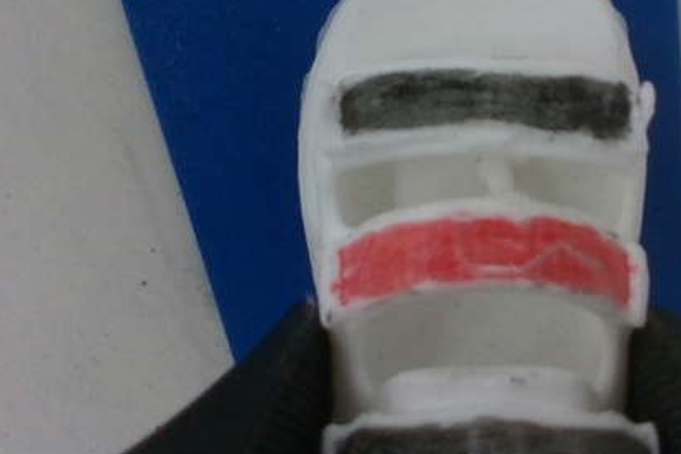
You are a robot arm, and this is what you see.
Query: What is the current distance between the fingertips and the shoe @ (x=479, y=203)?
Result: roughly 3.9 centimeters
